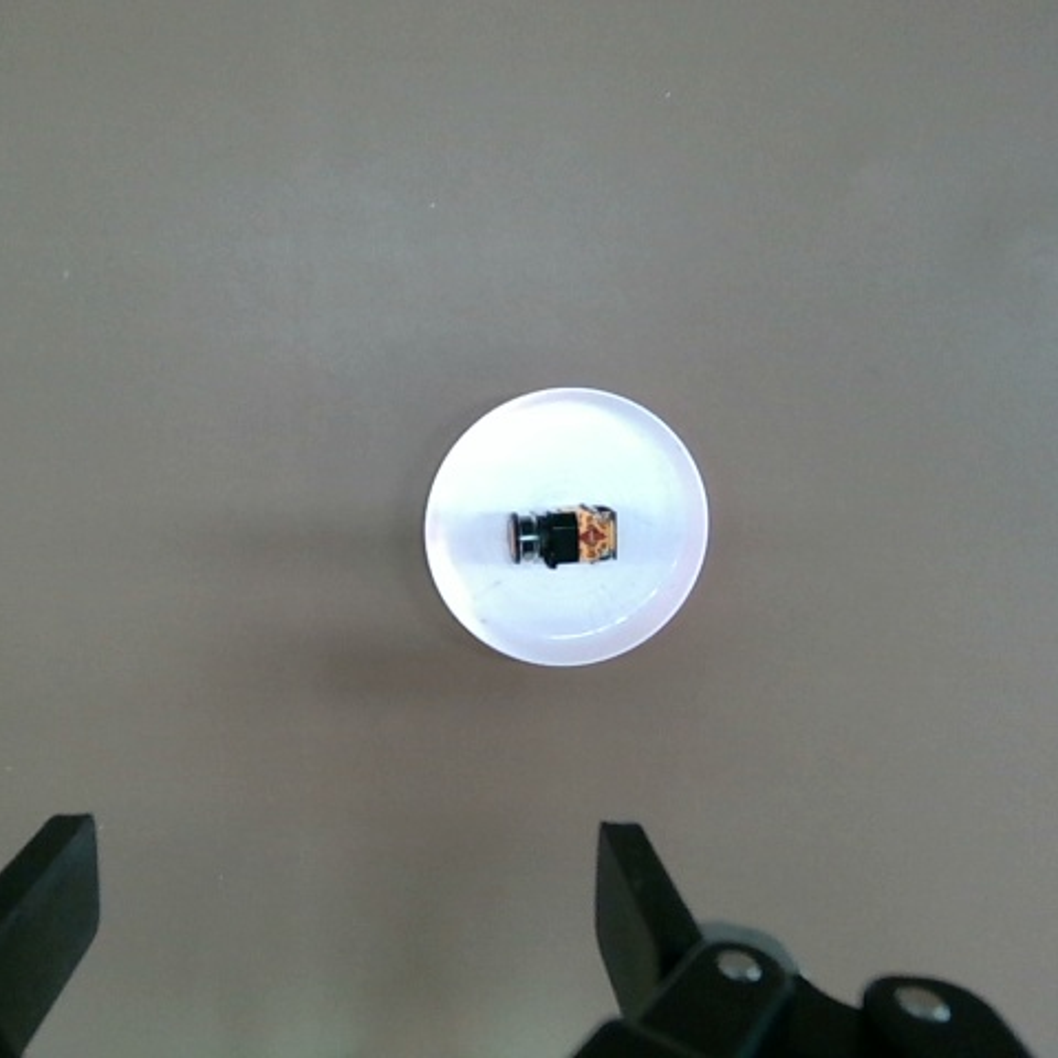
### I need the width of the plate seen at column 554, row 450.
The plate seen at column 554, row 450 measures 7.3 in across.

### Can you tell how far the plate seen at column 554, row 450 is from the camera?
In this image, the depth of the plate seen at column 554, row 450 is roughly 22.2 in.

